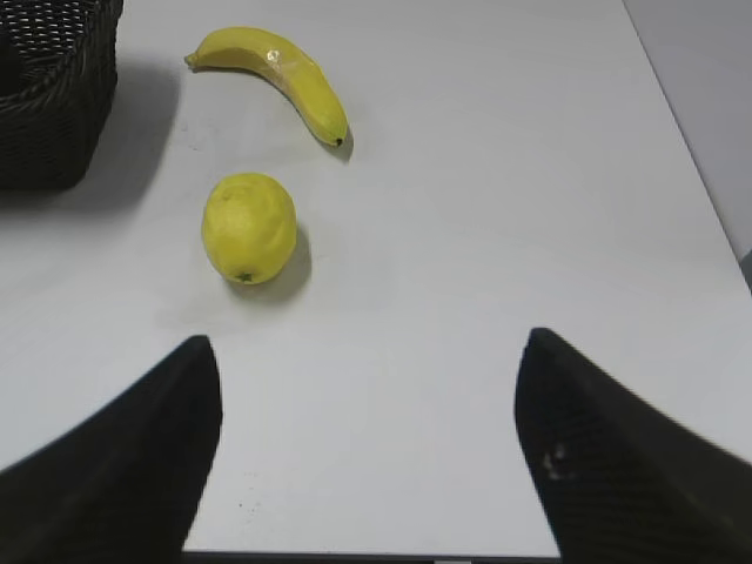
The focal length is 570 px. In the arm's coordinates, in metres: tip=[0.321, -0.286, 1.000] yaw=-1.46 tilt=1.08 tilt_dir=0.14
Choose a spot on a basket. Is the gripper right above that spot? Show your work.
Basket: pixel (40, 155)
Where the gripper would land: below the image
Offset right in the image ~ -0.236 m
Offset up in the image ~ 0.258 m
Image right, in the arm's axes = (cos(yaw), sin(yaw)) = (cos(-1.46), sin(-1.46)) = (0.111, -0.994)
Image up, in the arm's axes = (-sin(yaw), cos(yaw)) = (0.994, 0.111)
Move = offset right * image right + offset up * image up = -0.236 * (0.111, -0.994) + 0.258 * (0.994, 0.111) = (0.230, 0.263) m
New position = tip + move = (0.321, -0.286) + (0.230, 0.263) = (0.551, -0.023) m
Distance to move = sqrt(0.230**2 + 0.263**2) = 0.349 m
Lined up (within 0.02 m)? 0.349 >= 0.02, so no
